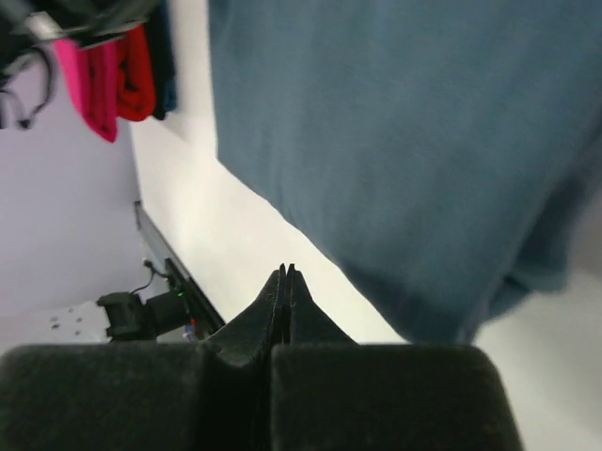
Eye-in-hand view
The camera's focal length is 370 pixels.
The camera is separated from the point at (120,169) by 29 in.
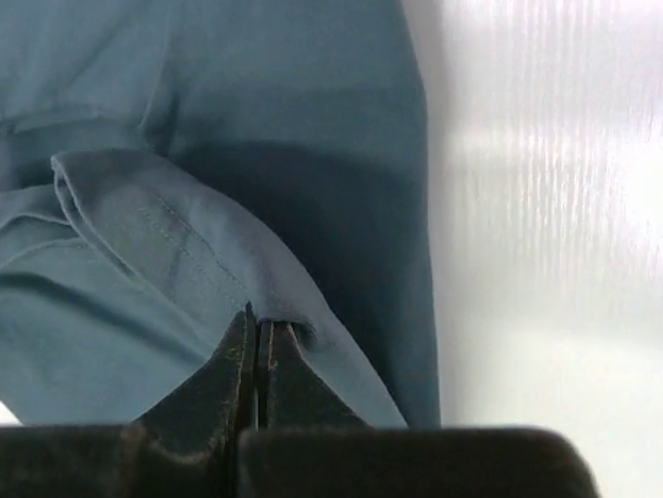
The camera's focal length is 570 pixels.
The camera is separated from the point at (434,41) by 7 in.
